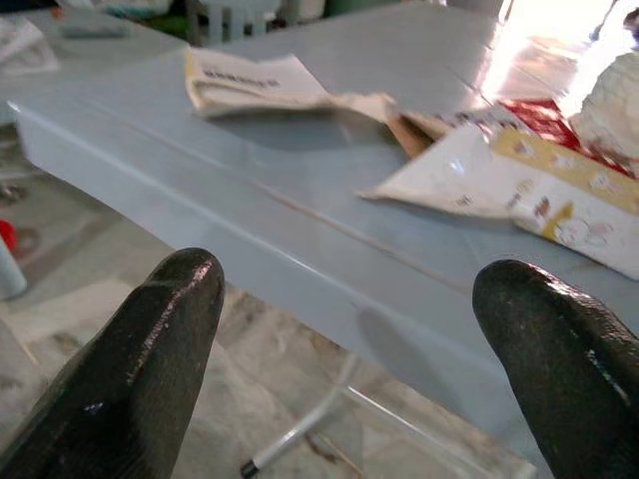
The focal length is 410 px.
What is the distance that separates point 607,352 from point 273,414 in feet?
2.95

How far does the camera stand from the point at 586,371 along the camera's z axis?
2.63 inches

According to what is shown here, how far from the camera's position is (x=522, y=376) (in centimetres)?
8.4

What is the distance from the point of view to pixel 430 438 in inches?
34.04

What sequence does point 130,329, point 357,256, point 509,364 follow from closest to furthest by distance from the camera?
point 130,329
point 509,364
point 357,256

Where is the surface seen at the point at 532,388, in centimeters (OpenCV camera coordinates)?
(4.2, 3.0, 8.0)

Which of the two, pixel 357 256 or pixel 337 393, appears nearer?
pixel 357 256

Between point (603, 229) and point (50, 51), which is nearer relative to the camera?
point (603, 229)

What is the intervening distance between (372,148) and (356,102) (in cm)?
3.2

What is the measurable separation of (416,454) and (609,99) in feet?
2.58

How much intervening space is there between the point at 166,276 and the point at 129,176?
0.536 ft

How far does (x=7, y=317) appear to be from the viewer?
3.122 ft

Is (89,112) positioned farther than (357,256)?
Yes

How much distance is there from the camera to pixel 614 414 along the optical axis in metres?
0.06

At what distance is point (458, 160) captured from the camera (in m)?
0.23

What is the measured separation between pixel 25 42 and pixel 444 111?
1060 millimetres

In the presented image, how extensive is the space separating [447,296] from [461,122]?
17.7 cm

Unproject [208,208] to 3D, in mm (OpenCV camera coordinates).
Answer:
(-58, -15, 204)

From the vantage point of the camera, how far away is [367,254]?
0.633ft

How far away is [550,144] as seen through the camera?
0.22m

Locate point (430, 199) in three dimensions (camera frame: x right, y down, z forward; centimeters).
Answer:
(5.9, -2.1, 22.2)

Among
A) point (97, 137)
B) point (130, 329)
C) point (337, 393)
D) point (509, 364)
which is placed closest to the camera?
point (130, 329)

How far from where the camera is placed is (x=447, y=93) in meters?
0.38
